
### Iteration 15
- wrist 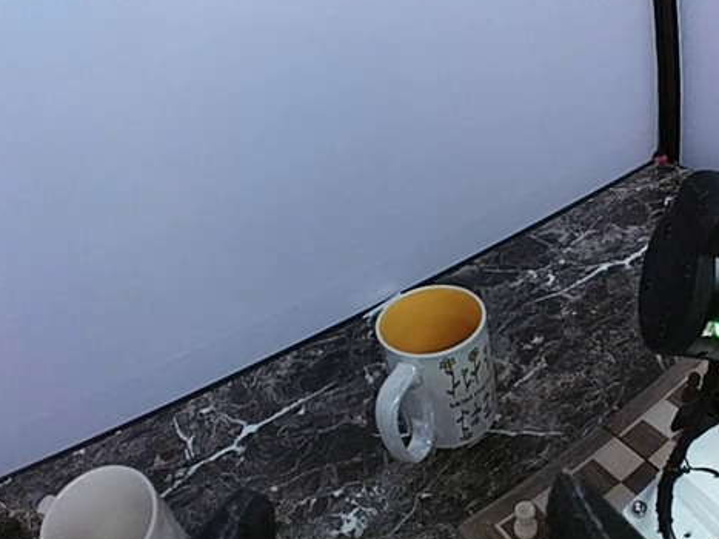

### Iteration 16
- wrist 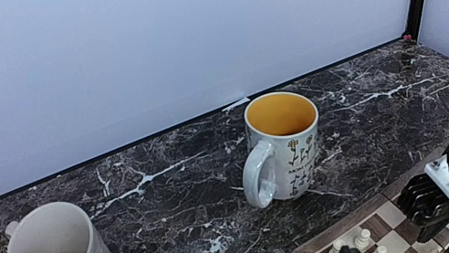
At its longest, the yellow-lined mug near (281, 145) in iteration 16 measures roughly 13.9 centimetres.
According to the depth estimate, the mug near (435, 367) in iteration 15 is 37.6 centimetres from the camera.
